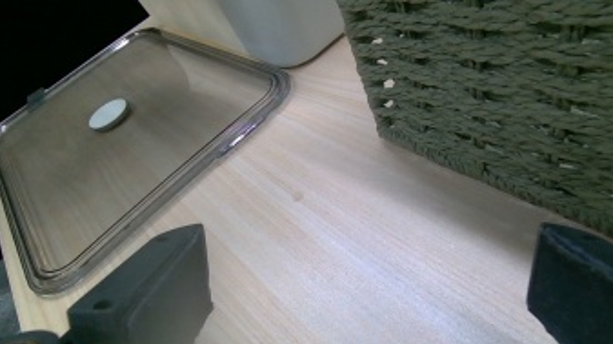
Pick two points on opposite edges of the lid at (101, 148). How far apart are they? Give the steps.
Physical size ≈ 20.4 cm
Edge pixels: (11, 227), (216, 49)
Apparent size = √((216 − 11)² + (227 − 49)²) = 271 px
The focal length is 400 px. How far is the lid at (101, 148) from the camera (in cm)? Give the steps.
Depth = focal length × physical size / apparent size = 400 × 20.4 / 271 = 30.1 cm
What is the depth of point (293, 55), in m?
0.27
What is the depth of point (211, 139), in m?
0.26
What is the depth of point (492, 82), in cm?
12.7
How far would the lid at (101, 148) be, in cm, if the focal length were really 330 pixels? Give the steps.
Depth = focal length × physical size / apparent size = 330 × 20.4 / 271 = 24.8 cm
